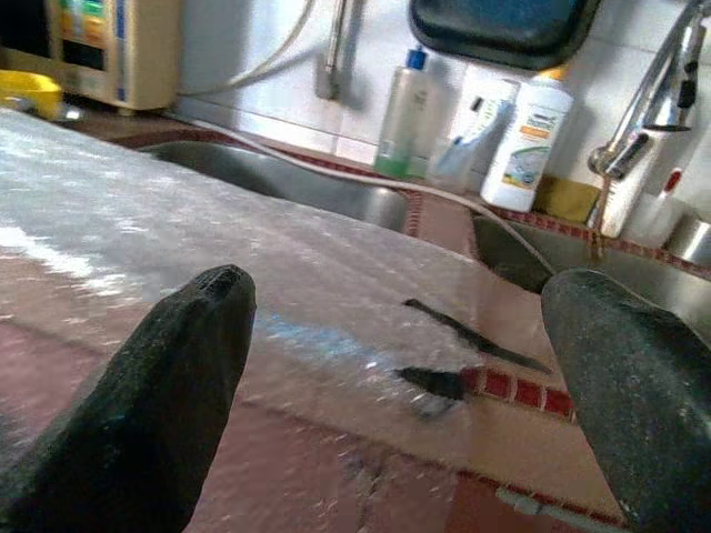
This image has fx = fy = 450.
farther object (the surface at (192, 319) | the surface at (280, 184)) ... The surface at (280, 184)
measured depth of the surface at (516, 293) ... 41.2 centimeters
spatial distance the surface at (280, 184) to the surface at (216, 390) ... 69.6 centimeters
